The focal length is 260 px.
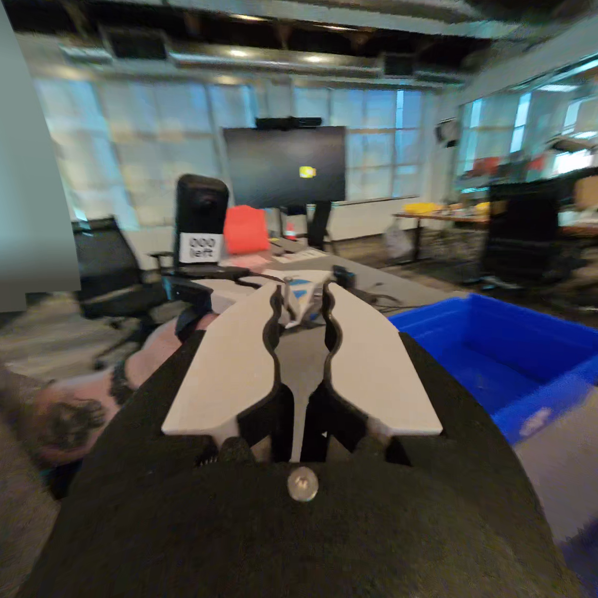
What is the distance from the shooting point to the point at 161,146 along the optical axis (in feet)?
13.864

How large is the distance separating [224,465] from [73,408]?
32.7 centimetres

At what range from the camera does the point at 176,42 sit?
350.8 cm

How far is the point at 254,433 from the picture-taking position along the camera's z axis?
0.070m

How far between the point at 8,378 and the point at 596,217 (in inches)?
117.73

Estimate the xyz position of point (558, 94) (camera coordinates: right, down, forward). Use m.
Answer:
(4.691, -3.685, 4.723)

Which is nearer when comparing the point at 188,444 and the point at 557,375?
the point at 188,444

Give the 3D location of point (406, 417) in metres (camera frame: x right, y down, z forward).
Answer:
(0.027, 0.030, 0.065)

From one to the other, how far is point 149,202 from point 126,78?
164.9 centimetres

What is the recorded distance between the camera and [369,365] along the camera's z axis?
8.0 centimetres

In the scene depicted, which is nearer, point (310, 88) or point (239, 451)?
point (239, 451)

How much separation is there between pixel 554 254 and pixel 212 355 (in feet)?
7.334

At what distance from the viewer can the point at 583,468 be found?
281mm

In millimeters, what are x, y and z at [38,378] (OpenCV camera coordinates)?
(-1857, 572, 1896)

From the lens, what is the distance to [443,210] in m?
2.920

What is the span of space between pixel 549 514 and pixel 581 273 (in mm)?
3722

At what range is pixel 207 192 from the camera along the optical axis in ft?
0.768

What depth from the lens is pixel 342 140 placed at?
3.641 m

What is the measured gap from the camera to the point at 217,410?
0.067m

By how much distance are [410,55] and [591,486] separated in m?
5.787

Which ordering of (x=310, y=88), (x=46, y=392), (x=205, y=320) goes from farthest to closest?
(x=310, y=88) → (x=46, y=392) → (x=205, y=320)

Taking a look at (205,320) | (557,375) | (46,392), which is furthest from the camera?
(557,375)
